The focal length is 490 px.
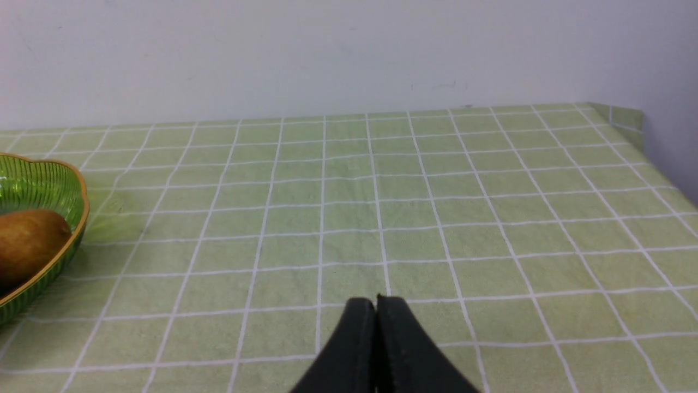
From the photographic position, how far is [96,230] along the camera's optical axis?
40.2cm

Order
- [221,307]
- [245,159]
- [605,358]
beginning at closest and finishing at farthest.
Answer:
[605,358], [221,307], [245,159]

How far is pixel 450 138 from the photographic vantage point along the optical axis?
519 mm

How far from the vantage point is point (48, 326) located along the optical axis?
1.052 feet

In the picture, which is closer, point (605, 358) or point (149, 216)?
point (605, 358)

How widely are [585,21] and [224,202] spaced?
418 mm

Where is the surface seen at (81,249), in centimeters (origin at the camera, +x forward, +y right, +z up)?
(38.4, -21.5, -3.4)

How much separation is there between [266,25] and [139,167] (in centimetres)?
19.4

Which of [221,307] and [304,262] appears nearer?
[221,307]

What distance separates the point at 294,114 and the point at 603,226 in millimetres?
349

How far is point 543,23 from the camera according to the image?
0.528 m

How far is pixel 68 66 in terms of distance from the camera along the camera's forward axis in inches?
21.06

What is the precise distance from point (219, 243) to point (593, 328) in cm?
27.1

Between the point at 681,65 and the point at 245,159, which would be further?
the point at 681,65

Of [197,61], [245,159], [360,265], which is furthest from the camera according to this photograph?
[197,61]

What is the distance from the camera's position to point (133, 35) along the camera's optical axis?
1.703ft

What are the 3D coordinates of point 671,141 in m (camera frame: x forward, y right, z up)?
(0.619, 0.389, 0.080)

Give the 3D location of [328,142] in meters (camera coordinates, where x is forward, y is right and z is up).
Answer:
(0.519, -0.033, 0.066)

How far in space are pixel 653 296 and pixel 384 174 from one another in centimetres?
23.4

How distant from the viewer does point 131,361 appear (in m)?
0.299

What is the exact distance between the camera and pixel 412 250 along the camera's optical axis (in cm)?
37.5

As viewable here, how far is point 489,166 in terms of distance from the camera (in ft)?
1.548

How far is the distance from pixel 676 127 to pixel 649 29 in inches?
5.50
